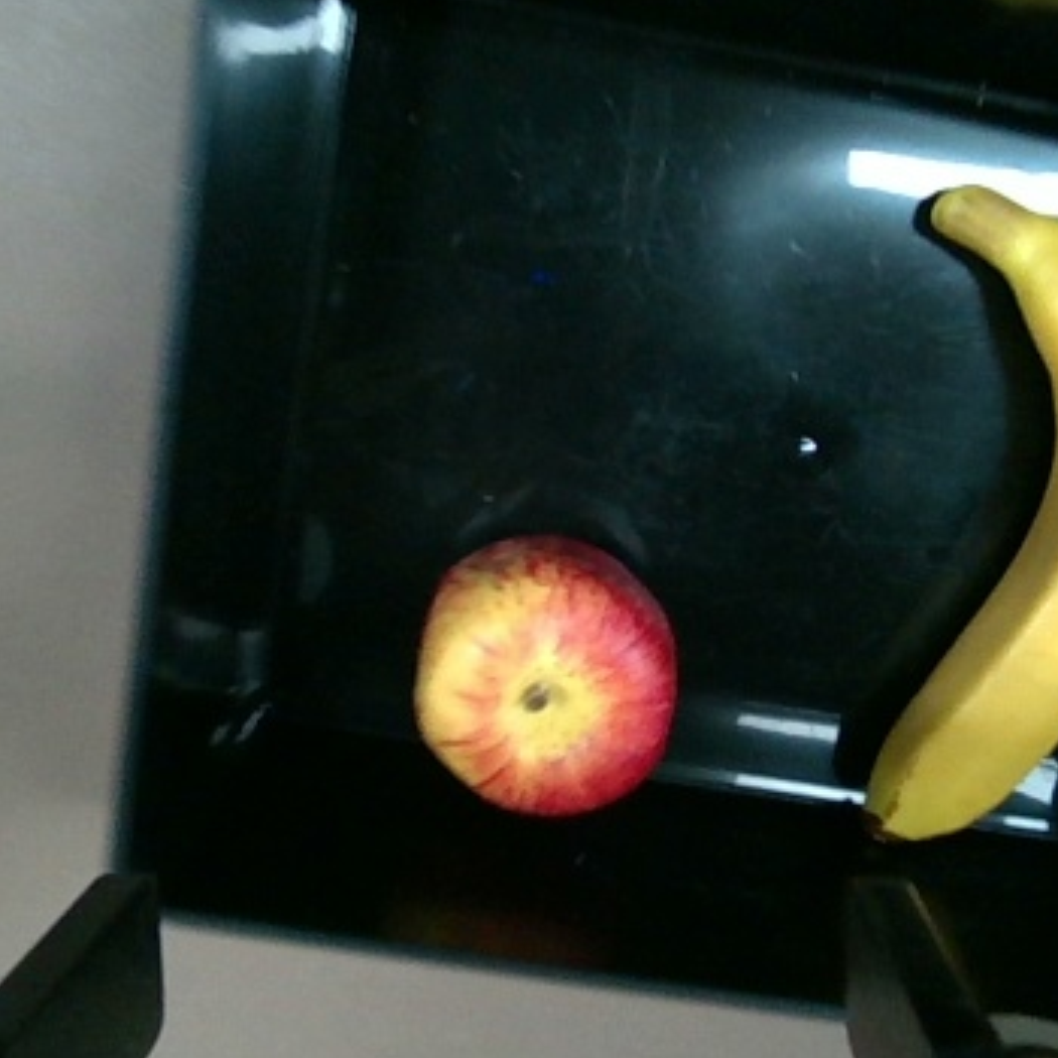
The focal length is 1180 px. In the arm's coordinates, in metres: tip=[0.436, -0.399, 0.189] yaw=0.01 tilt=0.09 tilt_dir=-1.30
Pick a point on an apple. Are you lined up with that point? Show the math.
Apple: pixel (545, 684)
Spot straight below the gripper: (524, 660)
Gap right in the image ≈ 0.005 m
Gap up in the image ≈ -0.006 m
Image right, in the arm's axes = (cos(yaw), sin(yaw)) = (cos(0.01), sin(0.01)) = (1.000, 0.010)
Image up, in the arm's axes = (-sin(yaw), cos(yaw)) = (-0.010, 1.000)
Move = gap right × image right + gap up × image up = 0.005 × (1.000, 0.010) + (-0.006) × (-0.010, 1.000) = (0.005, -0.006) m
Target = tip + move = (0.436, -0.399) + (0.005, -0.006) = (0.441, -0.405) m
Distance to move = √(0.005² + (-0.006)²) = 0.008 m
Lined up (within 0.02 m)? 0.008 < 0.02, so yes
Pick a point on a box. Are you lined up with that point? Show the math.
Box: pixel (572, 143)
Spot straight below the gripper: (524, 660)
Gap right in the image ≈ 0.016 m
Gap up in the image ≈ 0.132 m
Image right, in the arm's axes = (cos(yaw), sin(yaw)) = (cos(0.01), sin(0.01)) = (1.000, 0.010)
Image up, in the arm's axes = (-sin(yaw), cos(yaw)) = (-0.010, 1.000)
Move = gap right × image right + gap up × image up = 0.016 × (1.000, 0.010) + 0.132 × (-0.010, 1.000) = (0.015, 0.132) m
Target = tip + move = (0.436, -0.399) + (0.015, 0.132) = (0.451, -0.267) m
Distance to move = √(0.015² + 0.132²) = 0.133 m
Lined up (within 0.02 m)? 0.133 ≥ 0.02, so no
